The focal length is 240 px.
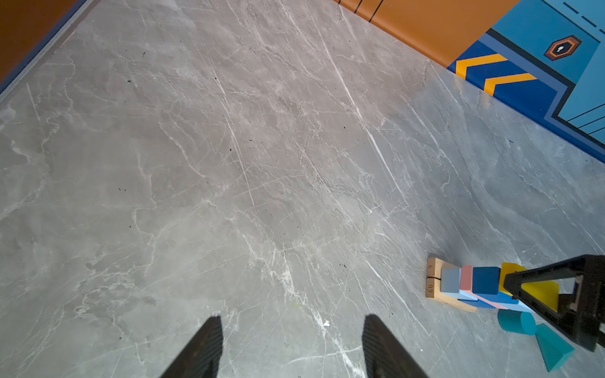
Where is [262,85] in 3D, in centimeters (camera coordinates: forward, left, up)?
(35.6, 6.0, 14.3)

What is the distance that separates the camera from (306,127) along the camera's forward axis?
35.9 cm

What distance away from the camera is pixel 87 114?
0.26m

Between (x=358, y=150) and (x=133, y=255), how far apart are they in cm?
31.7

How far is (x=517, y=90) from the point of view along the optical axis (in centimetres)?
56.5

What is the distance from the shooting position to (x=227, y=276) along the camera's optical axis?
0.867ft

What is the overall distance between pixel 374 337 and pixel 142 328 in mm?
242

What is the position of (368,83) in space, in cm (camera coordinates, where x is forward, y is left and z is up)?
(43.2, -11.4, 17.2)

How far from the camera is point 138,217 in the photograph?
25.2cm

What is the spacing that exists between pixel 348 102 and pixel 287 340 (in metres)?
0.33

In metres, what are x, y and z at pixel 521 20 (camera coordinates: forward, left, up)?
(0.457, -0.396, 0.285)

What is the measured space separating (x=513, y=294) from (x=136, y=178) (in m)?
0.42

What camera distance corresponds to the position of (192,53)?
1.087 ft

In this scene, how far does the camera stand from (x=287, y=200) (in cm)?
31.5

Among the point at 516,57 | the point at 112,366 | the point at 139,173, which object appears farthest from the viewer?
the point at 516,57

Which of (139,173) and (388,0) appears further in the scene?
(388,0)

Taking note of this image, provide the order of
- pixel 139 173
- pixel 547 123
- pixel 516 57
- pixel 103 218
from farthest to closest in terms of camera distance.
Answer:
pixel 547 123
pixel 516 57
pixel 139 173
pixel 103 218

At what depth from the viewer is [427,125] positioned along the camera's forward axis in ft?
1.48

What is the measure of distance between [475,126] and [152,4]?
0.59 meters

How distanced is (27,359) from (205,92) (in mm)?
302

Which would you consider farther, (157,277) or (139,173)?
(139,173)

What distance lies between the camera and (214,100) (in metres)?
0.32

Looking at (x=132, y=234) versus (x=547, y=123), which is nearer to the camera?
(x=132, y=234)
